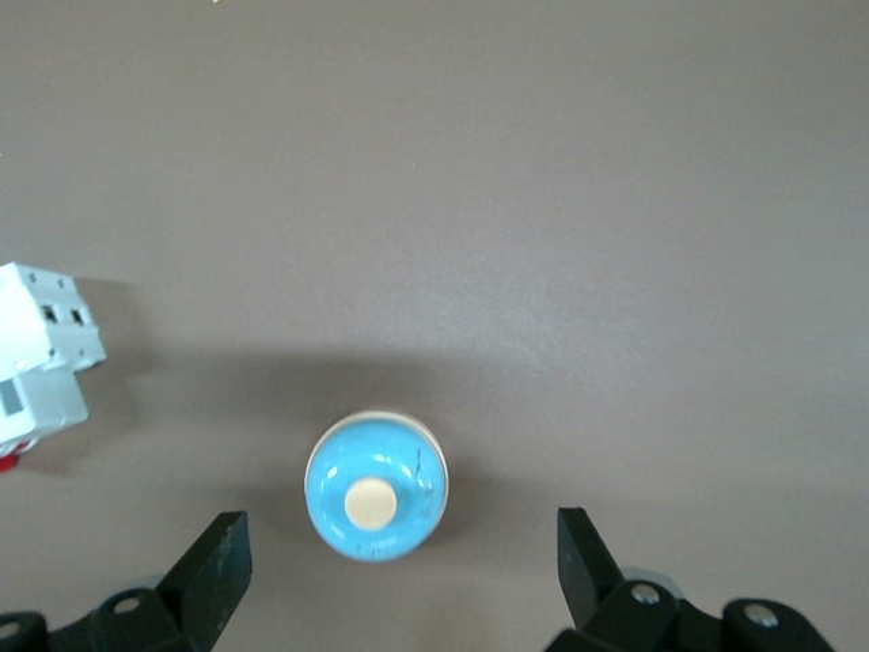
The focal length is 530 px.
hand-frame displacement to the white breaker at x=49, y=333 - 145 mm left, then 52 mm up, then 54 mm forward
